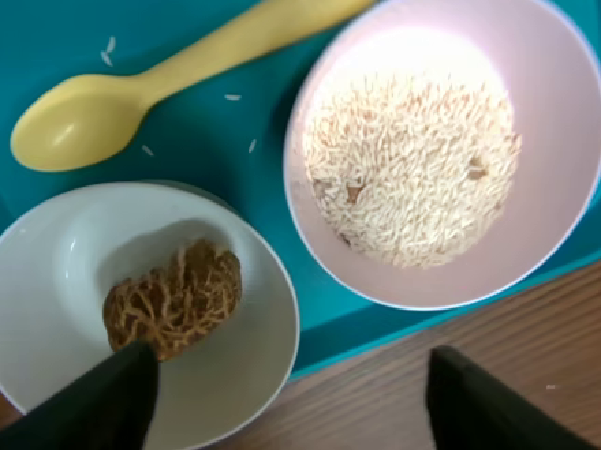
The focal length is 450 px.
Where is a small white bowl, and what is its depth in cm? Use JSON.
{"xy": [476, 22], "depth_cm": 15.6}
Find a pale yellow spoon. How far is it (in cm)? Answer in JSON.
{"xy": [78, 124], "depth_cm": 16.6}
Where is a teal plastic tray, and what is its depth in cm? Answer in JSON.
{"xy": [6, 25], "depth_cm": 16.9}
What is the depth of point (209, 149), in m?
0.191
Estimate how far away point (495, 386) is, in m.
0.073
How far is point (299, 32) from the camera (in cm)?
17.1
